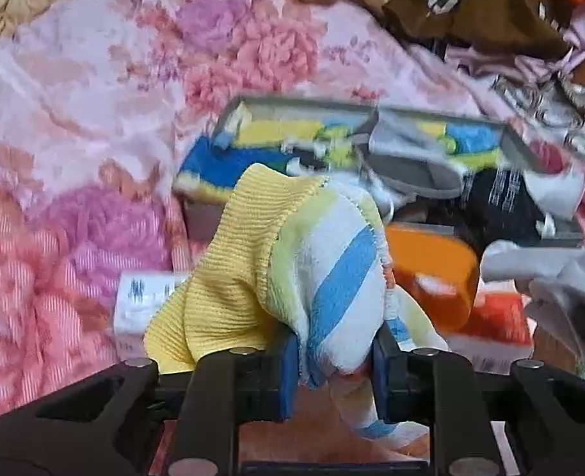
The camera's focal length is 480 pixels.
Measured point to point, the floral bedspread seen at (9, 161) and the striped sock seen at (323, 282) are 0.344 meters apart.
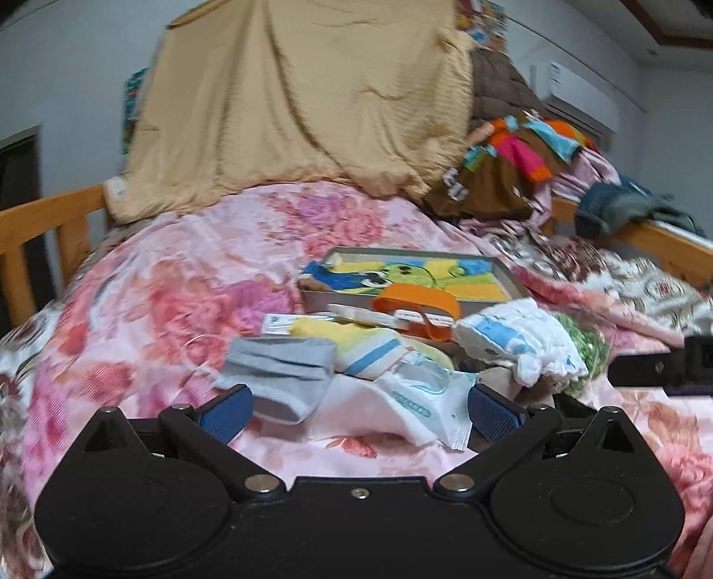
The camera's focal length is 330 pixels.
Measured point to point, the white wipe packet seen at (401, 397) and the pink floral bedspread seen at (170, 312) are 0.259 meters apart.
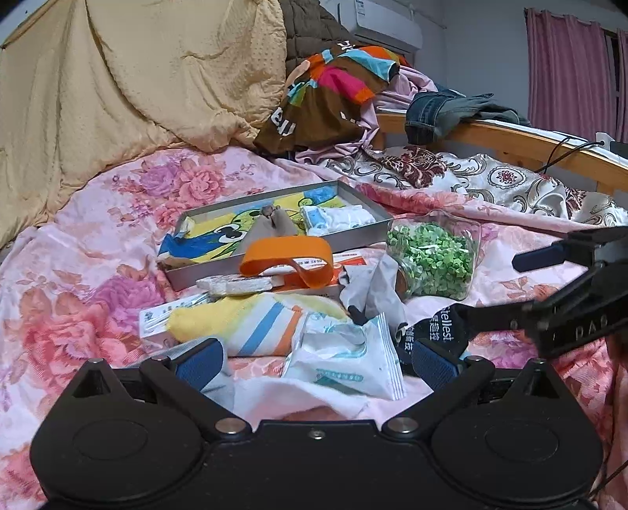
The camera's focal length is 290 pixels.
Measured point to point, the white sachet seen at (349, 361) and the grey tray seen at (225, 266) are 0.246 meters apart.
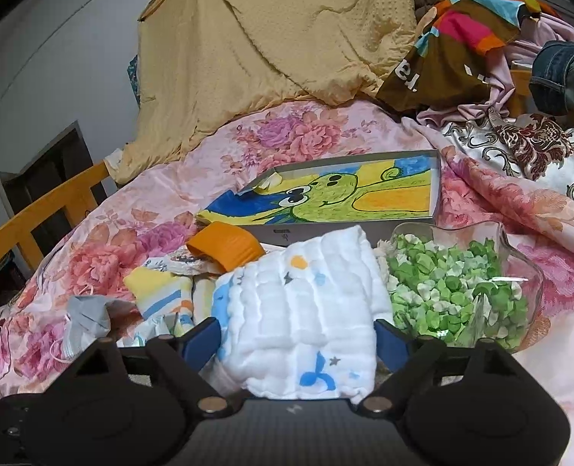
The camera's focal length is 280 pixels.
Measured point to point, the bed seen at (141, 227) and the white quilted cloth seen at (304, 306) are 0.449 meters apart.
